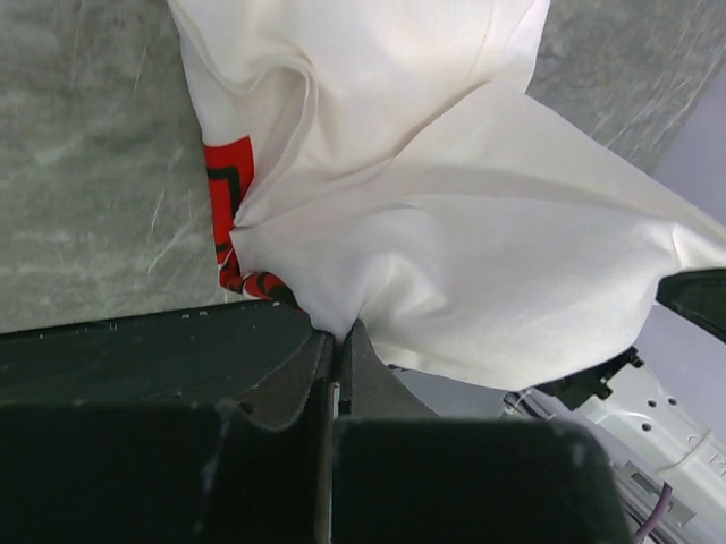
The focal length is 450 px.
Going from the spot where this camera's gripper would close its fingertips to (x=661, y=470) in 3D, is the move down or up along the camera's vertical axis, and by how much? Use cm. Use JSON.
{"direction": "down", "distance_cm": 15.1}

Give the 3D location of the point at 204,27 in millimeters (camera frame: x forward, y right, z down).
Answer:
(184, -65, -103)

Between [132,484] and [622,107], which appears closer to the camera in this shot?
[132,484]

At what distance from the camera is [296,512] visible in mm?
64

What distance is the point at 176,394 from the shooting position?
30.1 cm

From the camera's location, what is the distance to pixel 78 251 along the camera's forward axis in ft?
0.70

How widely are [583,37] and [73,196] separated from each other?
0.37 m

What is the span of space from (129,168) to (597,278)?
0.701 ft

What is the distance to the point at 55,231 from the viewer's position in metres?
0.20

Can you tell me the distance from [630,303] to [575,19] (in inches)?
9.89

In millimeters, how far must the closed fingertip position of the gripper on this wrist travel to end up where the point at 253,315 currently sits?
173

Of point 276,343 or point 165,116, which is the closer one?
point 165,116

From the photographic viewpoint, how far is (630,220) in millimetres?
185

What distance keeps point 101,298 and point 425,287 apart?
0.18 metres

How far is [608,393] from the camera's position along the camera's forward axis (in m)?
0.40

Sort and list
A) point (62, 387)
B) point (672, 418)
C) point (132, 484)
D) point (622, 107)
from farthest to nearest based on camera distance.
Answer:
point (622, 107)
point (672, 418)
point (62, 387)
point (132, 484)

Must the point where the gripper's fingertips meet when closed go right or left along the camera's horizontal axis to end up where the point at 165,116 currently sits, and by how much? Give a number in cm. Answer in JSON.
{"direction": "left", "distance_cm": 8.4}

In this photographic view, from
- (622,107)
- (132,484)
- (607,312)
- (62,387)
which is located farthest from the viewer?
(622,107)

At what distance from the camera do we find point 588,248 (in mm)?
184

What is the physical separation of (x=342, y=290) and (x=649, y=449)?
1.251 ft

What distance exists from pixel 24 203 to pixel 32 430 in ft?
0.66

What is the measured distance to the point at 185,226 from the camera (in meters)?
0.24

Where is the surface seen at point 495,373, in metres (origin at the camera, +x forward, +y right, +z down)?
(0.166, 0.050, 0.037)

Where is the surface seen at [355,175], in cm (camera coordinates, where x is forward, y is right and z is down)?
(24.5, -0.3, -5.5)

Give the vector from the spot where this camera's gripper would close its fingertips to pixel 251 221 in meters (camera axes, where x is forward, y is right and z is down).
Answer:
(0.079, -0.051, -0.045)

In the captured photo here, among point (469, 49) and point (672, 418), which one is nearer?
point (469, 49)

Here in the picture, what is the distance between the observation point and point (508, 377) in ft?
0.56
